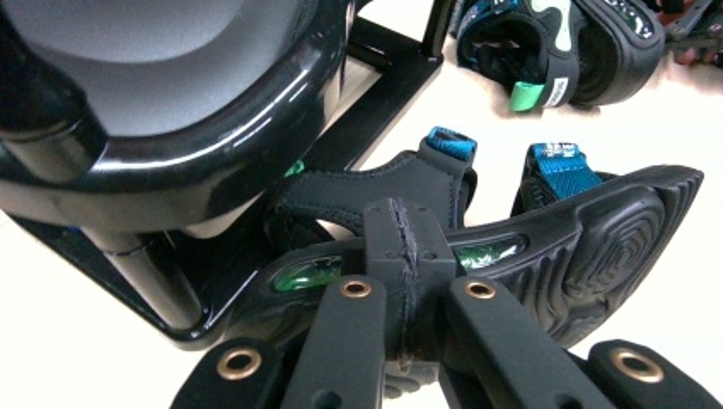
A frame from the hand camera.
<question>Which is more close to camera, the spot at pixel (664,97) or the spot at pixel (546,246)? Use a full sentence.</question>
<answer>Of the spot at pixel (664,97) and the spot at pixel (546,246), nearest the camera position is the spot at pixel (546,246).</answer>
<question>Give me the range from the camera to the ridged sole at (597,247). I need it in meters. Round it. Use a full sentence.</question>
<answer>The depth of the ridged sole at (597,247) is 0.10 meters.</answer>
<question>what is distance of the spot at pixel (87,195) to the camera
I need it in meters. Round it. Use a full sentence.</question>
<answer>The image puts the spot at pixel (87,195) at a depth of 0.08 meters.</answer>
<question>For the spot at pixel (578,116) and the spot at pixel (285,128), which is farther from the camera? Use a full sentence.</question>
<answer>Depth comparison of the spot at pixel (578,116) and the spot at pixel (285,128): the farther is the spot at pixel (578,116).</answer>
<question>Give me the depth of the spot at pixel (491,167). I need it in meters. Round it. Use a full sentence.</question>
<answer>The spot at pixel (491,167) appears at a camera distance of 0.24 meters.</answer>
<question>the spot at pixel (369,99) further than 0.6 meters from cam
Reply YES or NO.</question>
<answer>NO</answer>
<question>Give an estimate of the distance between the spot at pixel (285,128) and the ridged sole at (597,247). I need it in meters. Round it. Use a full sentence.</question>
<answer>From the spot at pixel (285,128) to the ridged sole at (597,247) it is 0.09 meters.</answer>
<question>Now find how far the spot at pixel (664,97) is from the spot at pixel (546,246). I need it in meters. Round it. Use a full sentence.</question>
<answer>A straight line from the spot at pixel (546,246) to the spot at pixel (664,97) would be 0.32 meters long.</answer>
